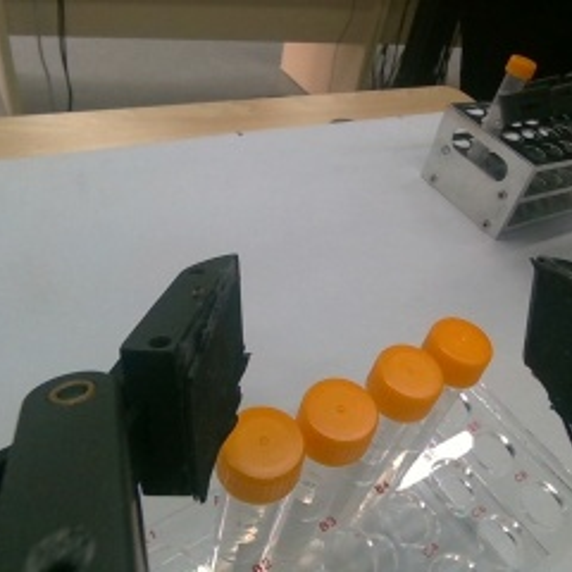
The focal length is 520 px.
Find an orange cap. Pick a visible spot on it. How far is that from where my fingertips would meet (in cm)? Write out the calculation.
Where the fingertips would meet: at (378, 295), depth ≈ 11.2 cm
Orange cap: at (260, 454), depth ≈ 12.5 cm
Ahead = object depth − fingertip depth = 12.5 − 11.2 = 1.3 cm
Right of the fingertips ≈ -2.7 cm
Down from the fingertips ≈ 3.8 cm
Distance = √(ahead² + right² + down²) = √(1.3² + (-2.7)² + 3.8²) = 4.8 cm
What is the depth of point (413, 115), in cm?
64.7
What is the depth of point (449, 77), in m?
1.621
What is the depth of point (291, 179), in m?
0.438
